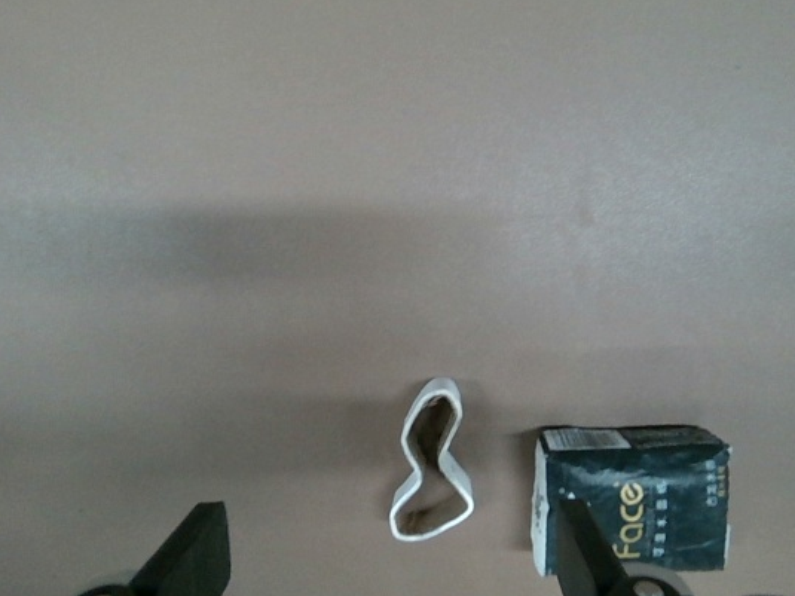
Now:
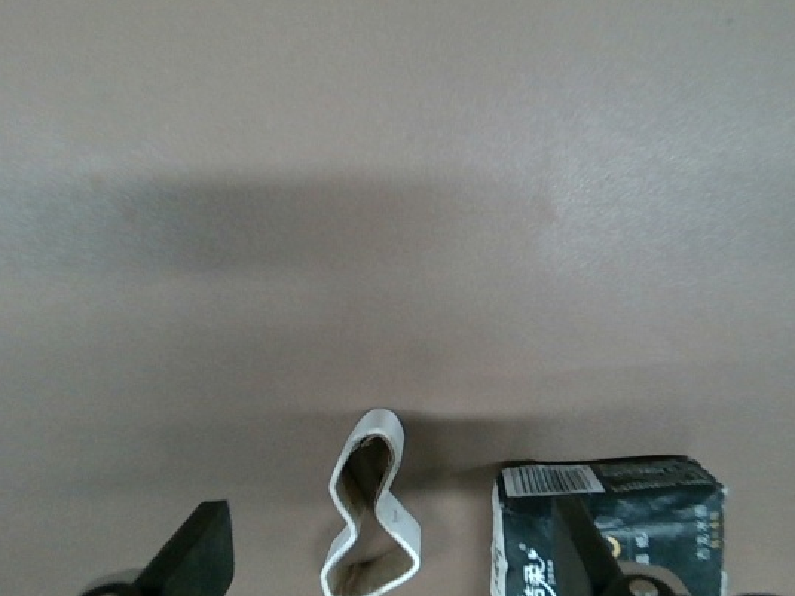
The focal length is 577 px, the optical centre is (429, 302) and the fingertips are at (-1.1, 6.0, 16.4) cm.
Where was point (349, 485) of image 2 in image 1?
[414, 439]
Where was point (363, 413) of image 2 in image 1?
[427, 381]
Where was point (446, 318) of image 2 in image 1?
[498, 303]
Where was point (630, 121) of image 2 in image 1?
[656, 145]
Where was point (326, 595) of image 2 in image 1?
[393, 533]
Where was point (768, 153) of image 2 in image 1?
[769, 174]
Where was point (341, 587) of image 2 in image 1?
[405, 528]
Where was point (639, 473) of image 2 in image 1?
[659, 436]
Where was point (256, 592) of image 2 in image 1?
[331, 531]
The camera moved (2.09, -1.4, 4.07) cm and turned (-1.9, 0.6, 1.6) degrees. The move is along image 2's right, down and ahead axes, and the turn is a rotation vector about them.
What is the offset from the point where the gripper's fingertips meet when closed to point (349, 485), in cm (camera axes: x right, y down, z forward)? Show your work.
Match in image 1: (414, 439)
Lens distortion: small
Without the rotation = (414, 439) rotated by (1.9, -0.6, -1.6) degrees = (412, 419)
Shift in y = 419 - 485 = -66 px
Pixels from centre = 419 - 302 = 117 px
Depth = (focal length * move down - pixels from centre * move ahead) / shift = (577 * (-1.4) - 117 * 4.07) / (-66) = (-807.8 - 476.19) / (-66) = -1283.99 / (-66) = 19.5 cm
Right of the camera = (x - centre x) * depth / focal length = (349 - 429) * 19.5 / 577 = -2.7 cm
Down from the camera = (y - centre y) * depth / focal length = (485 - 302) * 19.5 / 577 = 6.2 cm
From the fingertips = (right, down, depth) - fingertips = (-2.7, 6.2, 19.5) - (-1.1, 6.0, 16.4) = (-1.6, 0.2, 3.1) cm
Between the fingers? no
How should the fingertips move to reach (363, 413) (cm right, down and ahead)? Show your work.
Match in image 1: (427, 381)
Lens distortion: small
Without the rotation = (427, 381) rotated by (1.9, -0.6, -1.6) degrees = (423, 362)
Shift in x = 423 - 363 = 60 px
Pixels from centre = 423 - 429 = -6 px
Depth = (focal length * move right - pixels from centre * move ahead) / shift = (577 * 2.09 - (-6) * 4.07) / 60 = (1205.93 - (-24.42)) / 60 = 1230.35 / 60 = 20.5 cm
Right of the camera = (x - centre x) * depth / focal length = (363 - 429) * 20.5 / 577 = -2.3 cm
Down from the camera = (y - centre y) * depth / focal length = (413 - 302) * 20.5 / 577 = 3.9 cm
From the fingertips = (right, down, depth) - fingertips = (-2.3, 3.9, 20.5) - (-1.1, 6.0, 16.4) = (-1.2, -2.1, 4.1) cm
Between the fingers? no
